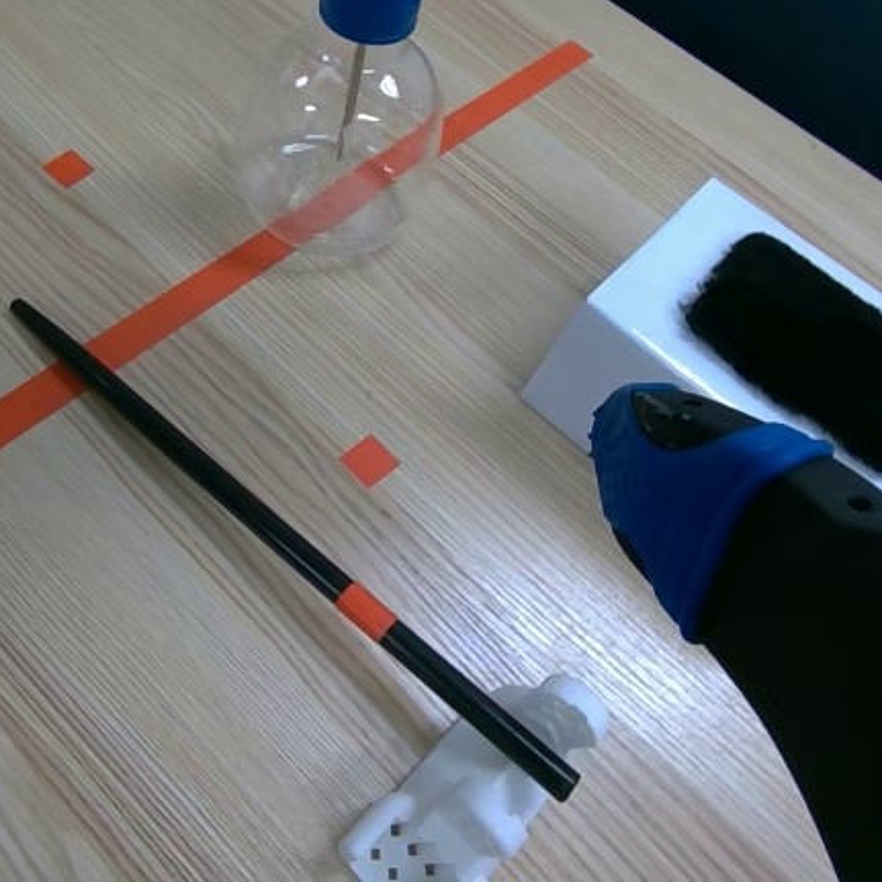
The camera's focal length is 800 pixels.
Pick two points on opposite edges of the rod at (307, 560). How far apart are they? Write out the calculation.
Physical size ≈ 29.8 cm
Edges: (11, 303), (572, 790)
Size in pixels = √((572 − 11)² + (790 − 303)²) = 743 px
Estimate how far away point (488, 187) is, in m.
0.45
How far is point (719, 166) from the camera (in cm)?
48.7
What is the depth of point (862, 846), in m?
0.07
